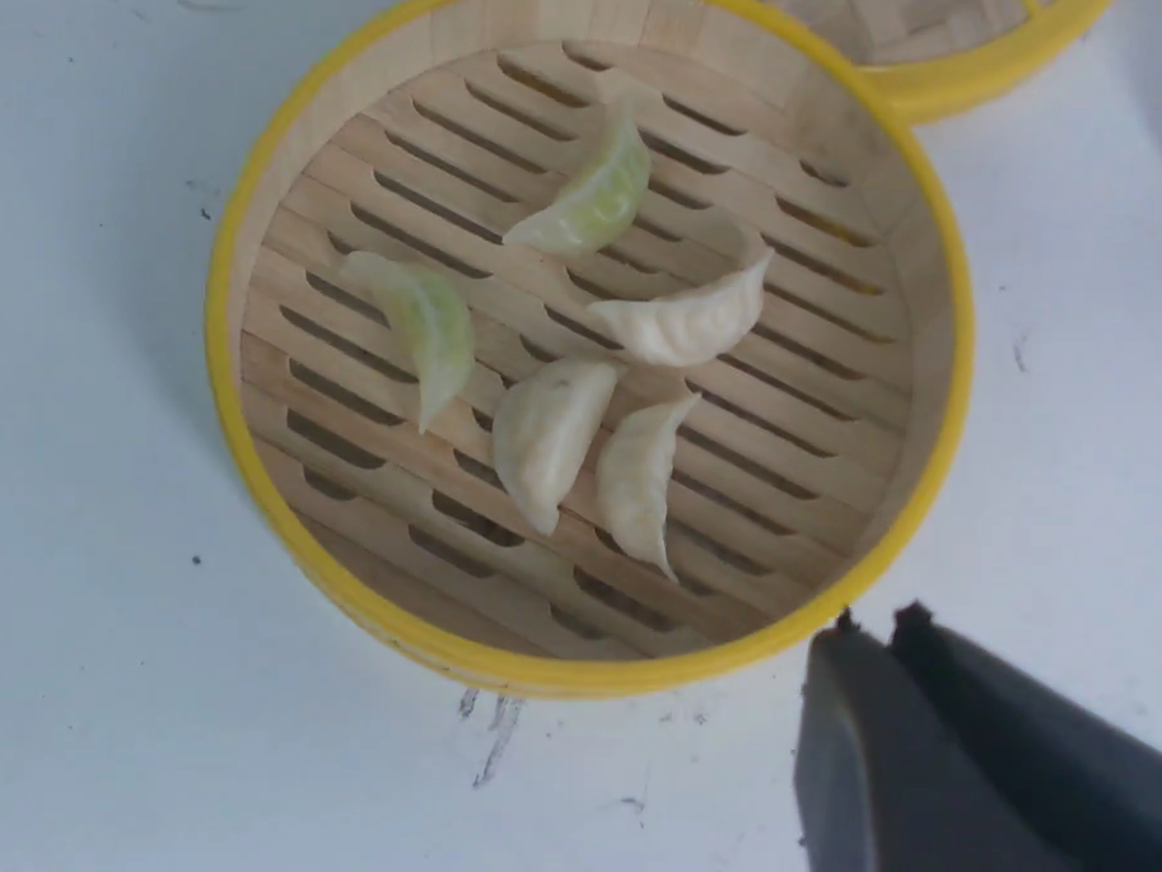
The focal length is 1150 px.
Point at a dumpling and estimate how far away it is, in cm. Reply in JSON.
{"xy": [550, 411], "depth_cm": 33.5}
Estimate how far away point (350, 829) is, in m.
0.36
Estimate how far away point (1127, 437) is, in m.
0.38
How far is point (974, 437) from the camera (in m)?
0.38
